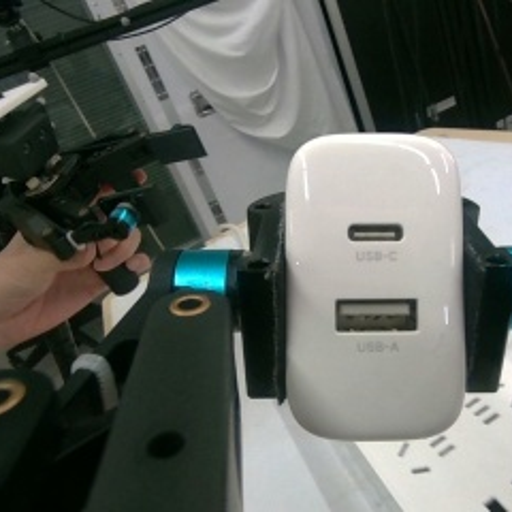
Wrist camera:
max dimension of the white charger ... 6 cm
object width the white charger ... 4 cm
